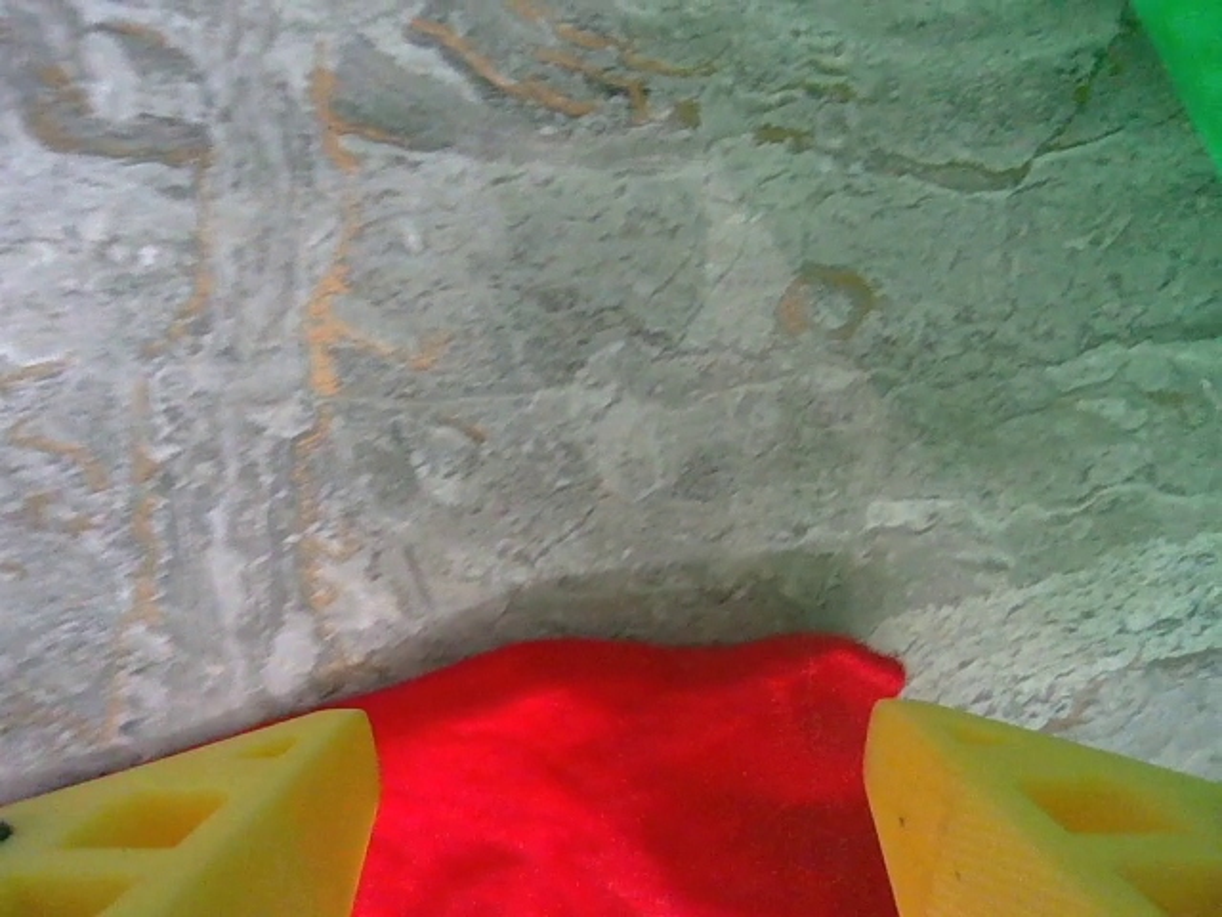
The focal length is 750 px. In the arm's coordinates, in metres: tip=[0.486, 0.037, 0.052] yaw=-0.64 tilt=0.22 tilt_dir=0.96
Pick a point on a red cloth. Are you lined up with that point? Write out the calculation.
Red cloth: at (575, 778)
Spot straight below the gripper: (621, 662)
Gap right in the picture ≈ -0.007 m
Gap up in the picture ≈ -0.019 m
Picture right, in the arm's axes = (cos(yaw), sin(yaw)) = (cos(-0.64), sin(-0.64)) = (0.802, -0.597)
Picture up, in the arm's axes = (-sin(yaw), cos(yaw)) = (0.597, 0.802)
Move = gap right × picture right + gap up × picture up = -0.007 × (0.802, -0.597) + (-0.019) × (0.597, 0.802) = (-0.017, -0.011) m
Goal = tip + move = (0.486, 0.037) + (-0.017, -0.011) = (0.469, 0.026) m
Length of the move = √((-0.017)² + (-0.011)²) = 0.02025 m
Lined up (within 0.02 m)? 0.02025 ≥ 0.02, so no
